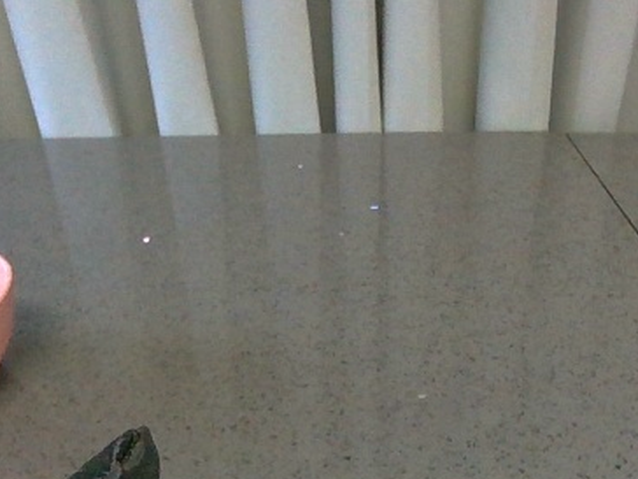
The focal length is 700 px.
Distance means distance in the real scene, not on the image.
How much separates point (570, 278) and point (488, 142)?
25.9cm

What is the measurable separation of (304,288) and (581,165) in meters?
0.314

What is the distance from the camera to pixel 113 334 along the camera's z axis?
41.6 centimetres

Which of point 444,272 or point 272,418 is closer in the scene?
point 272,418

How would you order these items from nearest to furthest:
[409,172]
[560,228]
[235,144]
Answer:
[560,228], [409,172], [235,144]

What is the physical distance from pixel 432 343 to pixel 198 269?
17.7cm

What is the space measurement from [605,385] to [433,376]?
0.089m

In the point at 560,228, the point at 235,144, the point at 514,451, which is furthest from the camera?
the point at 235,144

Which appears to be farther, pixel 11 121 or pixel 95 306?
pixel 11 121

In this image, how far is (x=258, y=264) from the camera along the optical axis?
0.484 metres

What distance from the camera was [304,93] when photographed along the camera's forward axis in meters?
0.731

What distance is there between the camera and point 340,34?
27.47 inches

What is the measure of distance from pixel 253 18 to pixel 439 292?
38.8 centimetres

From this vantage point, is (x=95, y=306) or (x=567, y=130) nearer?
(x=95, y=306)

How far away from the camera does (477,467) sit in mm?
302

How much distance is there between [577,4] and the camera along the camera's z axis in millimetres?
685

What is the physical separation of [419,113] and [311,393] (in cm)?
43.7

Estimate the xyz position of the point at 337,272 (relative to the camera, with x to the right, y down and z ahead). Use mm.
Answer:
(13, 23, 468)

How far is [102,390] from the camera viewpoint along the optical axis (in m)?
0.368

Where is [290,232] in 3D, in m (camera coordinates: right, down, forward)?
(-0.021, -0.005, 0.528)

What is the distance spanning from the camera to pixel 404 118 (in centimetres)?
72.7

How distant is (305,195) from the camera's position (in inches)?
23.12

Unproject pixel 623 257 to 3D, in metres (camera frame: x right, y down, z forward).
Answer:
(0.210, 0.012, 0.470)
